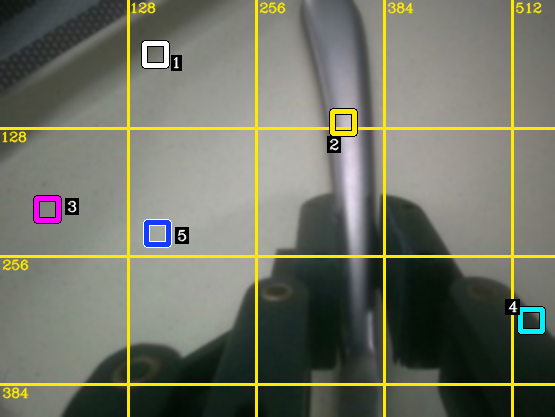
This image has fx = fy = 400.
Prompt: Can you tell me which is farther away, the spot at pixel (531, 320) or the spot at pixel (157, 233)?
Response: The spot at pixel (157, 233).

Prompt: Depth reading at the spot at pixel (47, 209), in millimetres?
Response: 115 mm.

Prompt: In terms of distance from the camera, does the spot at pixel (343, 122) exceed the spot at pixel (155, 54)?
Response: No.

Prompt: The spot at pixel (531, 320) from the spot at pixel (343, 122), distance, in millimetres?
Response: 62 mm.

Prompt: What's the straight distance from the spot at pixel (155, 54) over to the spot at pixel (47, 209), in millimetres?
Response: 54 mm.

